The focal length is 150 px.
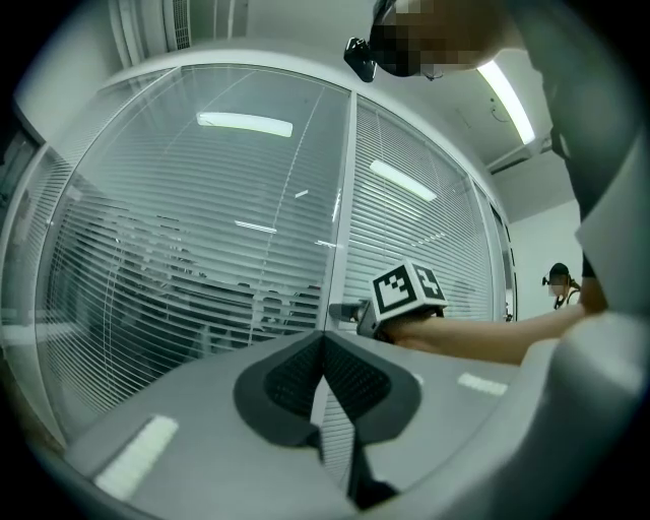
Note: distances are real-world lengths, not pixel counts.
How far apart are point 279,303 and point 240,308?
0.291 feet

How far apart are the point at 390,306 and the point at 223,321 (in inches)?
12.92

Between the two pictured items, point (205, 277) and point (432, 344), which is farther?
point (205, 277)

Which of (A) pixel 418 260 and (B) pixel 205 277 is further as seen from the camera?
(A) pixel 418 260

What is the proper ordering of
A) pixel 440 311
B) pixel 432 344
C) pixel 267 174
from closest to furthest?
pixel 432 344
pixel 440 311
pixel 267 174

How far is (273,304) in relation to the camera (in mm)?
327

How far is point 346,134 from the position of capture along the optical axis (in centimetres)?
50.4

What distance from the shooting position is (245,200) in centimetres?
35.0

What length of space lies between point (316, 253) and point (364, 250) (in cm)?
14.5

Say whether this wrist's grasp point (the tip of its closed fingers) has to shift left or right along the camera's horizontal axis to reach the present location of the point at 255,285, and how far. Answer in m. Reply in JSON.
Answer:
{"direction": "left", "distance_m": 0.164}

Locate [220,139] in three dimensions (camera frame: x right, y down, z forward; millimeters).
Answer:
(-328, -377, 353)

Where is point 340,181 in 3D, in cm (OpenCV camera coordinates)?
(4.8, -24.4, 44.6)

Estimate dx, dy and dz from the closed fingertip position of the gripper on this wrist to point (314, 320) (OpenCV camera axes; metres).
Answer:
(-0.034, 0.091, 0.235)

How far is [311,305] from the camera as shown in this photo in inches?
13.87

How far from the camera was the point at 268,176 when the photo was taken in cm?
38.3

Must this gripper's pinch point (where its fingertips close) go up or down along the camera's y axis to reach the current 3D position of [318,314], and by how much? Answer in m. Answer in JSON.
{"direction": "down", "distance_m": 0.078}

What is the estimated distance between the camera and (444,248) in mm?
581

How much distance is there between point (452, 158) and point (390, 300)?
1501mm

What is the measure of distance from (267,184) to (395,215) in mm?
431

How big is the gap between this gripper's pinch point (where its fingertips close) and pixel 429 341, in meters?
0.12

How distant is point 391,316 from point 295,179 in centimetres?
41.6

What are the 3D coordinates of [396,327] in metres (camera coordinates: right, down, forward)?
(0.090, 0.087, 0.175)

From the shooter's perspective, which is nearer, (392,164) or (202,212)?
(202,212)

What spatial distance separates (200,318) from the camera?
26.7 cm

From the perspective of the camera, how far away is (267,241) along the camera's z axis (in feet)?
1.15

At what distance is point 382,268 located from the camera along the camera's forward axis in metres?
0.44

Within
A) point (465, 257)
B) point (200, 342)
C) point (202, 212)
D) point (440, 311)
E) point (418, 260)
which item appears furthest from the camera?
point (465, 257)
